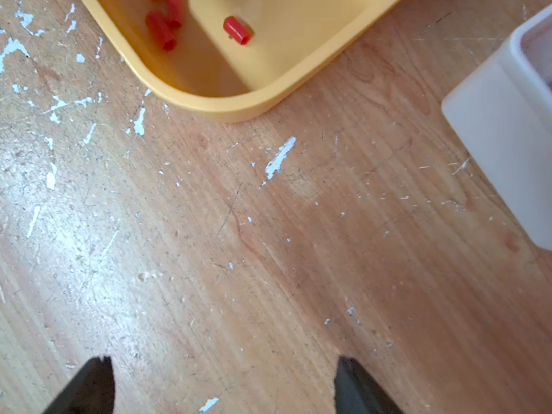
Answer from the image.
In the end effector's own frame, reaching the white square bin located at x=516, y=164 takes a move of 13.5 centimetres right, 2.5 centimetres up and 8.8 centimetres forward.
